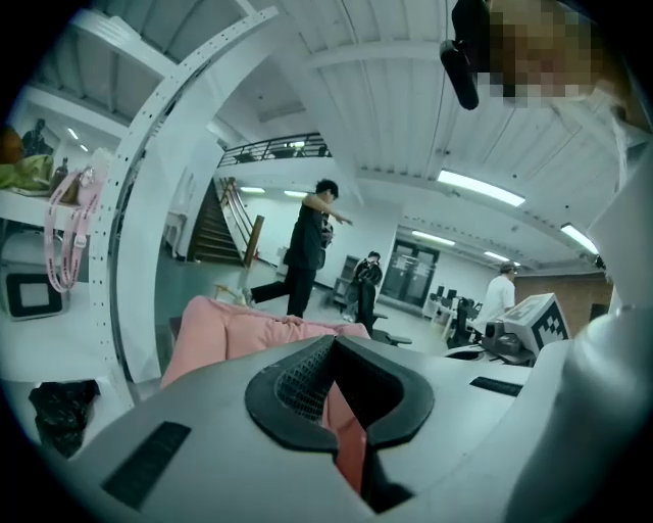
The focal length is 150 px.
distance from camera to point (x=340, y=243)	151.2 inches
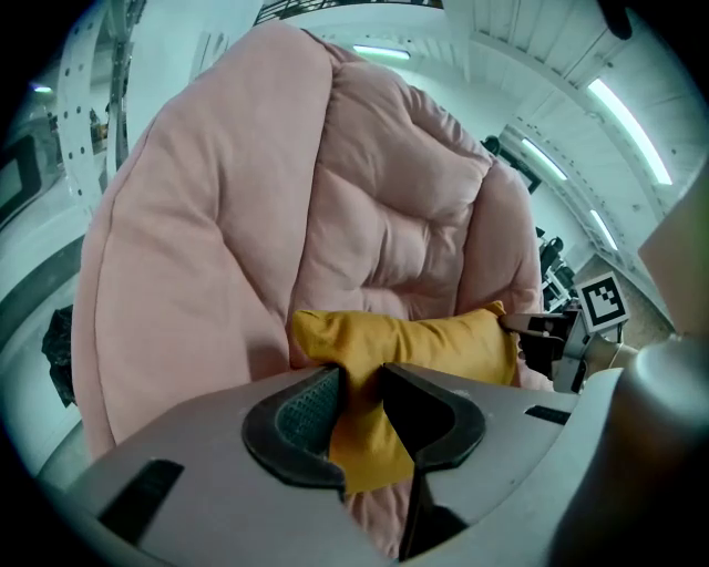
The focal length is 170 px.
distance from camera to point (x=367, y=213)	9.3 inches
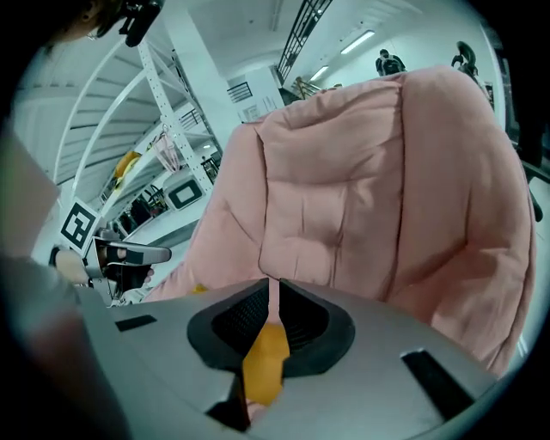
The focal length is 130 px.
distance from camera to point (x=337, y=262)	10.4 inches
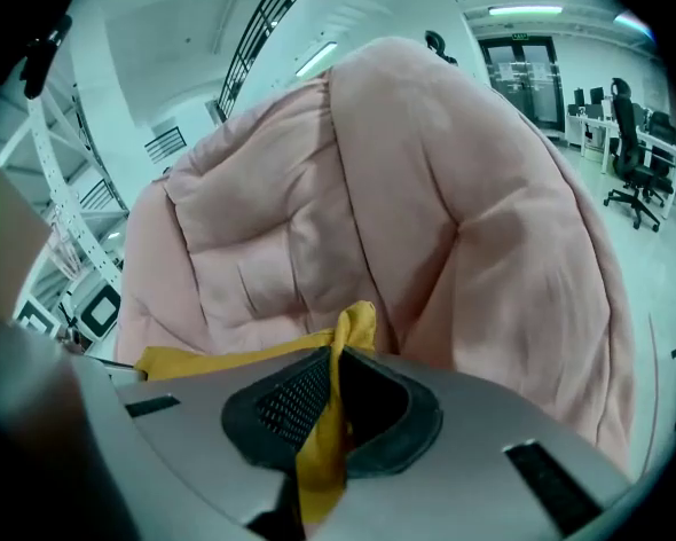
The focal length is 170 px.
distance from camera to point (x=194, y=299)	11.3 inches
